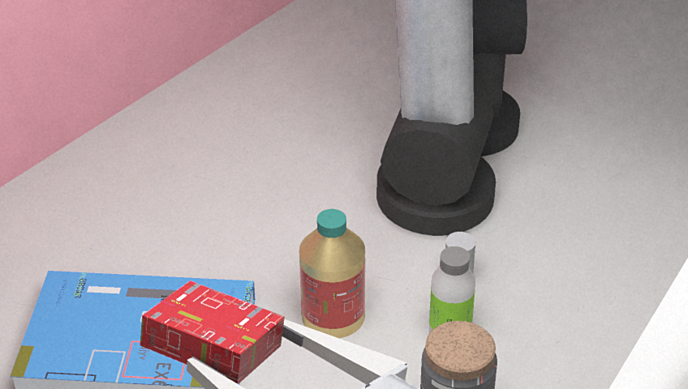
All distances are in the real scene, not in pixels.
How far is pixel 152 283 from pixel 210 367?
472 millimetres

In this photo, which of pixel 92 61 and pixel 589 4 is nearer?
pixel 92 61

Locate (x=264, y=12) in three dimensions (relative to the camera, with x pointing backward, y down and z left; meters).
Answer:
(-1.853, -0.259, 0.112)

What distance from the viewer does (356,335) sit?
54.66 inches

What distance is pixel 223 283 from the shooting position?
4.619 ft

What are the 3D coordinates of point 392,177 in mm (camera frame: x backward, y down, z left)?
(-1479, -19, -55)

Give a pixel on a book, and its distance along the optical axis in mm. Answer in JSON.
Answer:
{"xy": [103, 332], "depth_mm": 1353}

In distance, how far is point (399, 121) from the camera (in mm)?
1469

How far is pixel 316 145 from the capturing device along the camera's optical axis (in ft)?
5.373

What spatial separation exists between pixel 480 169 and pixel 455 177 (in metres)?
0.098

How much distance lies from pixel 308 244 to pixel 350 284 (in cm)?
6.0

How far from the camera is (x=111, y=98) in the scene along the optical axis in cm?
167.2

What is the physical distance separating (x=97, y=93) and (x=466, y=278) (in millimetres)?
582

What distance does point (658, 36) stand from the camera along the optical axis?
5.974 feet

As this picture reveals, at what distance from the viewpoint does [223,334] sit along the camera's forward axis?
38.41 inches

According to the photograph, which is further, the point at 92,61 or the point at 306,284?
the point at 92,61

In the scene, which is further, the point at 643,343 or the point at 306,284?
the point at 306,284

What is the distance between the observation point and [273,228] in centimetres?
151.8
